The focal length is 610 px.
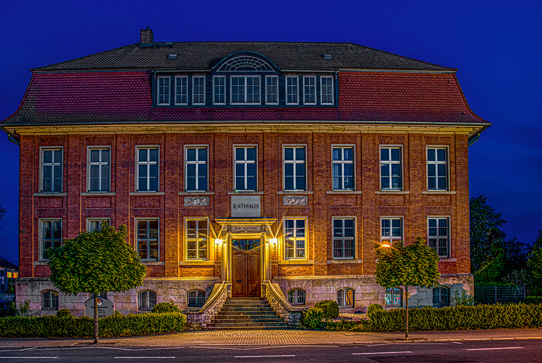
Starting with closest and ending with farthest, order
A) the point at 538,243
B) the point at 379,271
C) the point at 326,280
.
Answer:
the point at 379,271
the point at 326,280
the point at 538,243

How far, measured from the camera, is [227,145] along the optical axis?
29.8m

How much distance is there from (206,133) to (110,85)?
5388 millimetres

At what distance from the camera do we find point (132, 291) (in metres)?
28.8

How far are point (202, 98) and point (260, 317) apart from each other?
36.6ft

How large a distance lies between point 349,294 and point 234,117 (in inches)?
400

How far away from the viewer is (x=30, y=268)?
29335 mm

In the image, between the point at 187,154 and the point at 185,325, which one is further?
the point at 187,154

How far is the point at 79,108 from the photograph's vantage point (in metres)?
29.7

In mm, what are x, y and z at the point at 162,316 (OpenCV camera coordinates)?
(-4245, 5284, 23932)

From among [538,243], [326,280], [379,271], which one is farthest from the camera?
[538,243]

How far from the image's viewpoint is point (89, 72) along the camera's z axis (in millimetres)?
30479

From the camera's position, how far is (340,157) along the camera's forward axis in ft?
99.3

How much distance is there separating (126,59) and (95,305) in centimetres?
1509

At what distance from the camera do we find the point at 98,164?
30.1 m

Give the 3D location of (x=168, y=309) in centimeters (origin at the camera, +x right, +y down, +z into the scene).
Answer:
(-448, 555, 2657)

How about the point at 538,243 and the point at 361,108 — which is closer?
the point at 361,108

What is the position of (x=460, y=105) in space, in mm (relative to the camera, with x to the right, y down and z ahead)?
(9464, -3790, 30722)

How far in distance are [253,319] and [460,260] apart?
11.2 meters

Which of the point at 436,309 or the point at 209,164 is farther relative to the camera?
the point at 209,164

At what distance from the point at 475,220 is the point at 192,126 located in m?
24.8

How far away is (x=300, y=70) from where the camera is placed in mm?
29958

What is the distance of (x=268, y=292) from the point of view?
27.6 m
